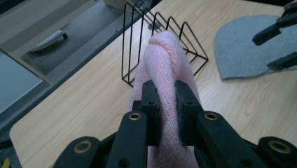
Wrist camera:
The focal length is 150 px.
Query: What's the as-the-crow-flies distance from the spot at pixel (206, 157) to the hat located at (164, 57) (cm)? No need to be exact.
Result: I'd say 7 cm.
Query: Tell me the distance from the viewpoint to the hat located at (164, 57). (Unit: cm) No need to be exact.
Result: Around 11 cm.
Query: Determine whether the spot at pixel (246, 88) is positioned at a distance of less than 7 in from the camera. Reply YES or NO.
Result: NO
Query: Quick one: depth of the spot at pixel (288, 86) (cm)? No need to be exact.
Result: The depth is 33 cm.
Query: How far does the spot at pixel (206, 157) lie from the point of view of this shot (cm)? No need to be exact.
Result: It's 7 cm away.
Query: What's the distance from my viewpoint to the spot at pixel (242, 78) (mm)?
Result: Estimated at 362 mm.
